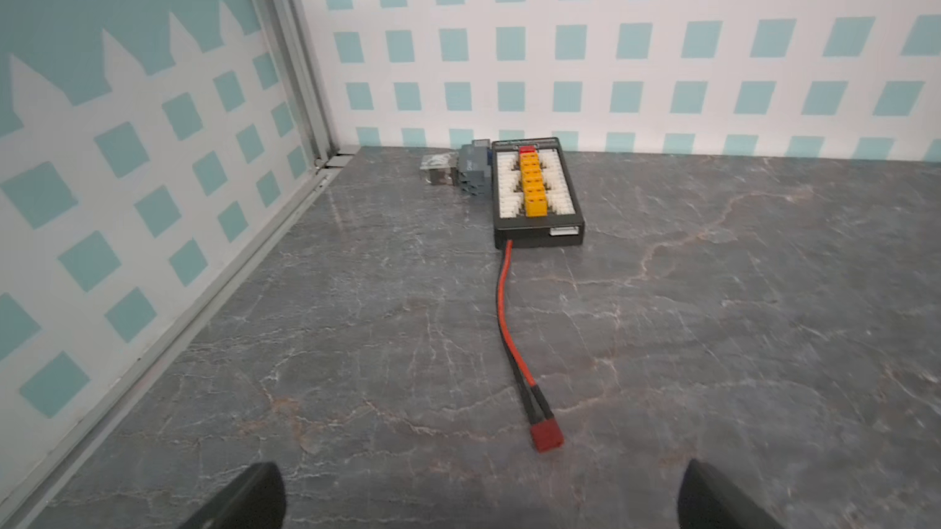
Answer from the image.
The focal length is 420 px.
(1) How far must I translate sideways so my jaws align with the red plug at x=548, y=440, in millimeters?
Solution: About 34 mm to the right, I think.
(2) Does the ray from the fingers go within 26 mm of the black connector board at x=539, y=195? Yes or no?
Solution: no
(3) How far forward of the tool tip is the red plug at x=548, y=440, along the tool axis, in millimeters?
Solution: Close to 78 mm.
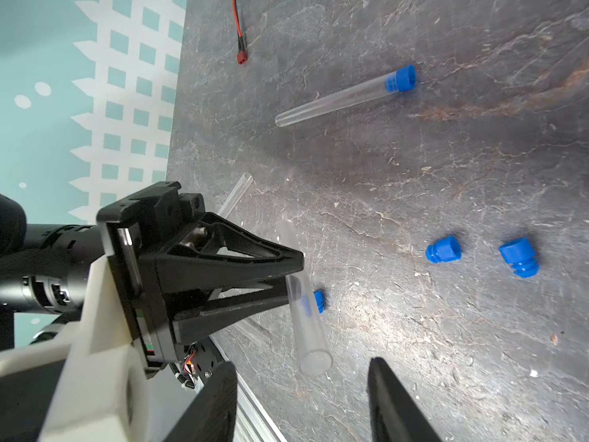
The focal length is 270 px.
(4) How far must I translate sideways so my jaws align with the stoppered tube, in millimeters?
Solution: About 35 mm to the right, I think.
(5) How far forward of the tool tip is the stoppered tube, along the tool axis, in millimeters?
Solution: Close to 232 mm.
